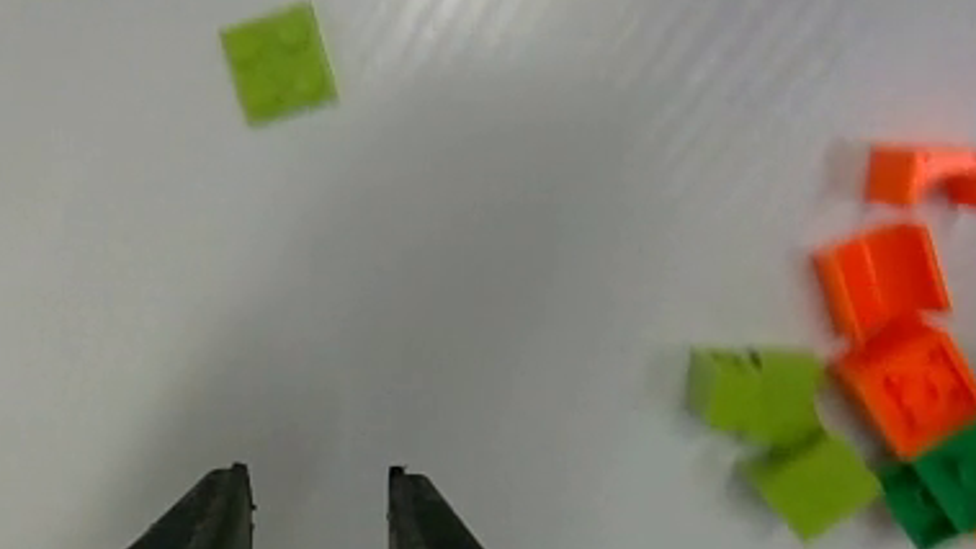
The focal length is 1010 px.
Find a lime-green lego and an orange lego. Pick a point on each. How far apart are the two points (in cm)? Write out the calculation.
Lime-green lego: pixel (279, 52), depth ≈ 16.9 cm
Orange lego: pixel (912, 382), depth ≈ 16.2 cm
Gap in the image plane ≈ 11.7 cm
Depth gap = 16.9 − 16.2 = 0.7 cm
Total distance = √(gap in the image plane² + depth gap²) = √(11.7² + 0.7²) = 11.7 cm
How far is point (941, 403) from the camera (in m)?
0.162
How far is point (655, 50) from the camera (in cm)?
16.4
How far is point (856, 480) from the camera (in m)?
0.164
